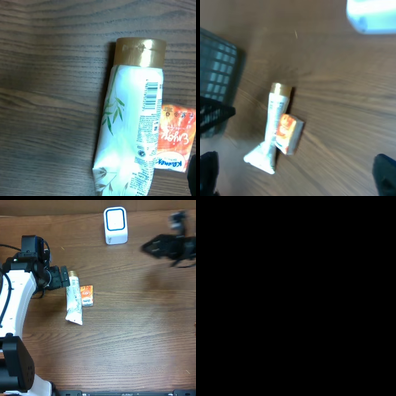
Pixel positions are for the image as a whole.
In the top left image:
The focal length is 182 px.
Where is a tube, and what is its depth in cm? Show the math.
Location: (131, 133)
Edge pixels: (102, 115), (159, 125)
Size in pixels = √((159 - 102)² + (125 - 115)²) = 58 px
Physical size ≈ 5.8 cm
Depth = focal length × physical size / size in pixels = 182 × 5.8 / 58 = 18.2 cm
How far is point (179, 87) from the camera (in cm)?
21.8
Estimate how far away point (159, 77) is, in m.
0.169
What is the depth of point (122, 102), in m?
0.176
